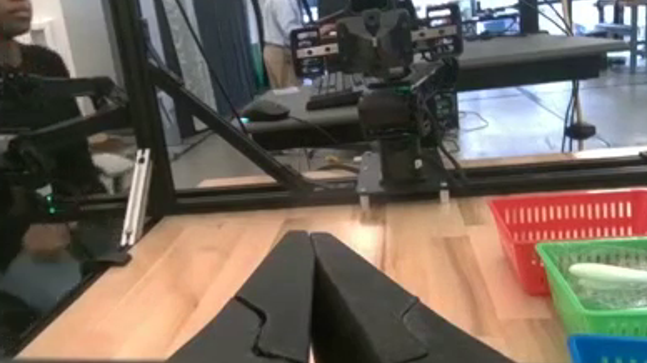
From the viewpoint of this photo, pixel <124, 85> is 75.5cm away.
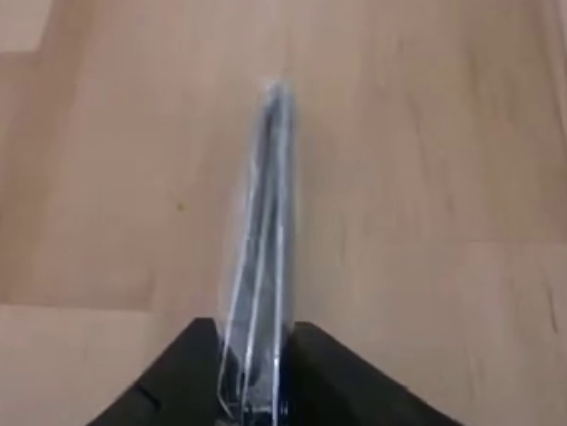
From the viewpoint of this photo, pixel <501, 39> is 14.9cm away.
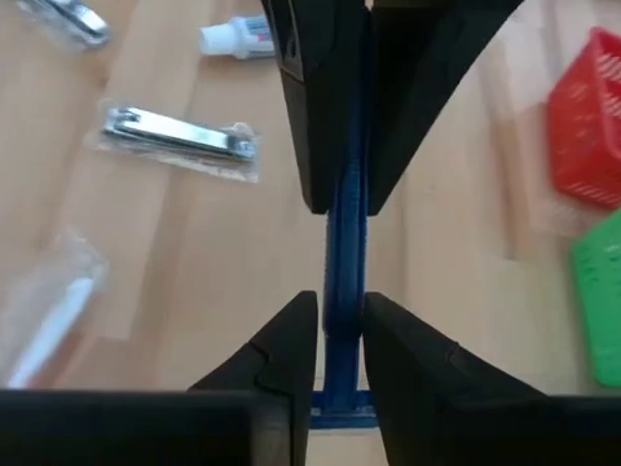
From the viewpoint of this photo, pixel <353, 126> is 10.1cm away.
